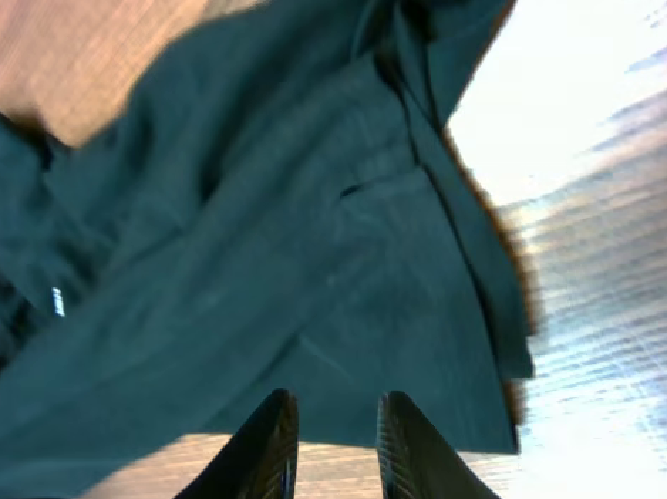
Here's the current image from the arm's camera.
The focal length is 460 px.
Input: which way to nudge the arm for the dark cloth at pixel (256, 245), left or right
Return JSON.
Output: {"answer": "left"}
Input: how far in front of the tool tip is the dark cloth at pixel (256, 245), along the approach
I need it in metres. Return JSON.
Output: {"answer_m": 0.123}
